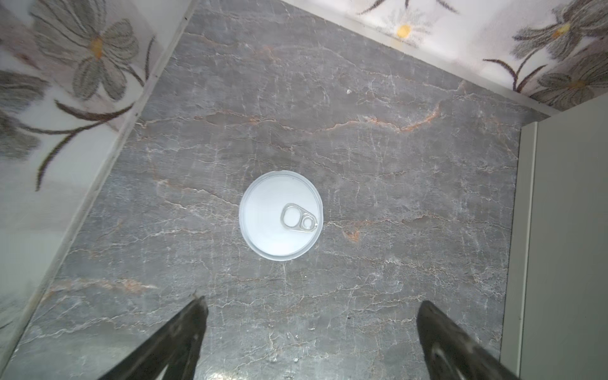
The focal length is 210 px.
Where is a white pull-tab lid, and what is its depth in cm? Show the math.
Location: (281, 205)
Edge pixels: (239, 215), (322, 215)
Size in the image = 322 - 239 = 83 px
Real size: about 7.4 cm
Depth = focal length * real size / size in the image = 210 * 7.4 / 83 = 18.7 cm
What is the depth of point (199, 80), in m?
0.266
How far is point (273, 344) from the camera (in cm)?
22.4
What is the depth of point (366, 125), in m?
0.290
